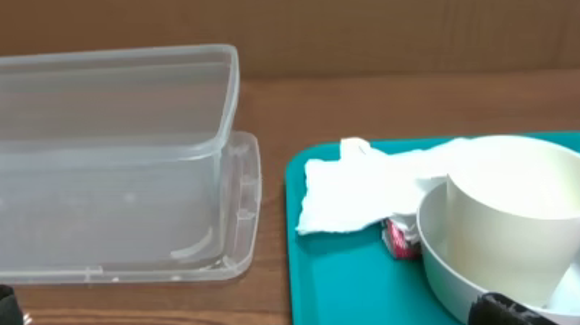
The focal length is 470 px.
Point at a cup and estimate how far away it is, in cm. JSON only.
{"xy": [527, 188], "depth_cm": 26.4}
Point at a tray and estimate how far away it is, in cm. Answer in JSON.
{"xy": [366, 309], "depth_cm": 28.9}
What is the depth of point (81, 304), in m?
0.313
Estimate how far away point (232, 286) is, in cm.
31.6
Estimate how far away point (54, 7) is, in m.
0.607
